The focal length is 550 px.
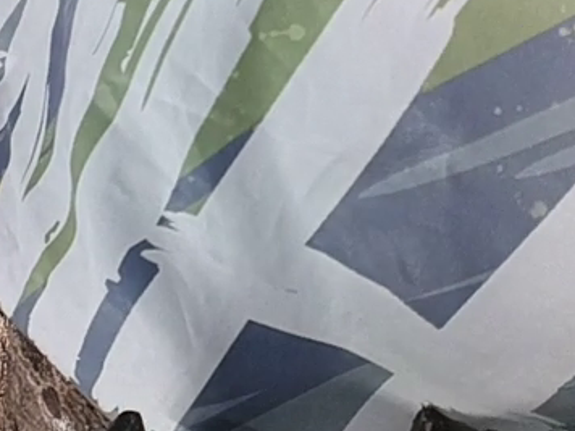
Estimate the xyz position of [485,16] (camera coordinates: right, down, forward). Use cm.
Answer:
(2.7, -2.6, 6.8)

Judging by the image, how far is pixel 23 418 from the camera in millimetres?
239

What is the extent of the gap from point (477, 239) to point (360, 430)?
4.7 cm

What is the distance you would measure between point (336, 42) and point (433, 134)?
0.067 feet

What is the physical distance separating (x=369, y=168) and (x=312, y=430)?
5.5cm

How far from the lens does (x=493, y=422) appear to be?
0.085 meters

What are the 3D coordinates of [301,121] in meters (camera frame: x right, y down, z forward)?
(0.002, -0.015, 0.088)

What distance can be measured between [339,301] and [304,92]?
0.035 metres

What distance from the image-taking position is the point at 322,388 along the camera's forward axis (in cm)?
10.2

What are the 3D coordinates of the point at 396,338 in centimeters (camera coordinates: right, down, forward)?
(1.8, 2.1, 9.0)

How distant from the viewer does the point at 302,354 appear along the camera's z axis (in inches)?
3.99

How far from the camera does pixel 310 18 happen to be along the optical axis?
0.082m

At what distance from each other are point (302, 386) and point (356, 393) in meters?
0.011

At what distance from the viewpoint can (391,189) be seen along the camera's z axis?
8.2 cm

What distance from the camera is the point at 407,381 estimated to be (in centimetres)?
9.2

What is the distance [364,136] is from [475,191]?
19 millimetres

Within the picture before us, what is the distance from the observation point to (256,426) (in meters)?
0.111

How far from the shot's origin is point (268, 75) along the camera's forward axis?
0.089 metres
